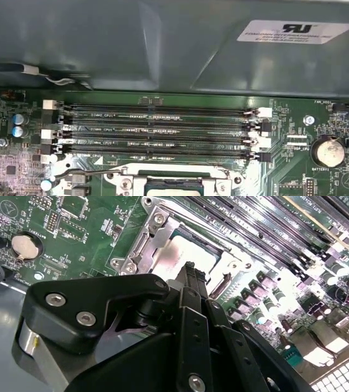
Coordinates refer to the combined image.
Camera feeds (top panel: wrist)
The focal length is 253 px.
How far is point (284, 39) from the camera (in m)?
0.08
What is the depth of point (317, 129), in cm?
18.8
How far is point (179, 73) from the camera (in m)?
0.14
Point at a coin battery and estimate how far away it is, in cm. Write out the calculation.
Location: (328, 152)
Edge pixels: (311, 152), (344, 152)
Size in the image = 344 - 311 = 33 px
Physical size ≈ 2.3 cm
Depth = focal length · physical size / size in the image = 253 · 2.3 / 33 = 17.6 cm
